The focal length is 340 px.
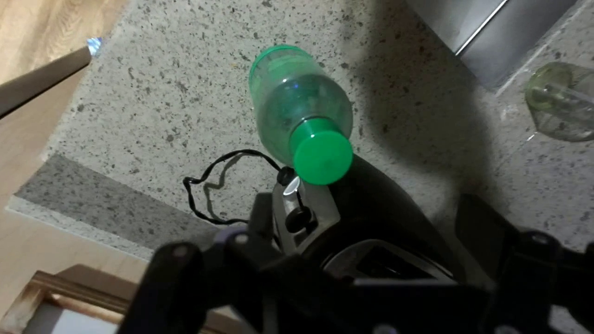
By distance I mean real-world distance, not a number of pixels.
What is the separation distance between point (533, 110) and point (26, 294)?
0.69 meters

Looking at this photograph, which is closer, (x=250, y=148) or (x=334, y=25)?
(x=334, y=25)

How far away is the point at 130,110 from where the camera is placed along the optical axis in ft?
1.45

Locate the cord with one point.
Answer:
(187, 186)

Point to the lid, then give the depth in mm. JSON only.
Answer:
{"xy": [323, 157], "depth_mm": 236}

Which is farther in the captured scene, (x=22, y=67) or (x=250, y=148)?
(x=22, y=67)

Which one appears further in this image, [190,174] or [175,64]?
[190,174]

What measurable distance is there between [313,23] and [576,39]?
0.41 metres

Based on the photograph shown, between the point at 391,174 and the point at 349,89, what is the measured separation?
16.9cm

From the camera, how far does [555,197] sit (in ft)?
2.17

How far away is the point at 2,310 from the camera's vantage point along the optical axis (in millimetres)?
297

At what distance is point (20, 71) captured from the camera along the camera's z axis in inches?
46.93

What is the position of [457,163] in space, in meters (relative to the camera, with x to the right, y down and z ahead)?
(0.268, -0.008, 0.576)

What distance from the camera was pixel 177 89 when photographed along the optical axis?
1.441ft

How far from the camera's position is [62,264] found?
0.36 m

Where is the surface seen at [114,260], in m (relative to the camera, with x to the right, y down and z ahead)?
(-0.220, 0.110, 0.405)

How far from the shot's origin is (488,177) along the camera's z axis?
605 millimetres

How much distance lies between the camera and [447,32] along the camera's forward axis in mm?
472

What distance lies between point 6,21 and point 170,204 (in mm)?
1105
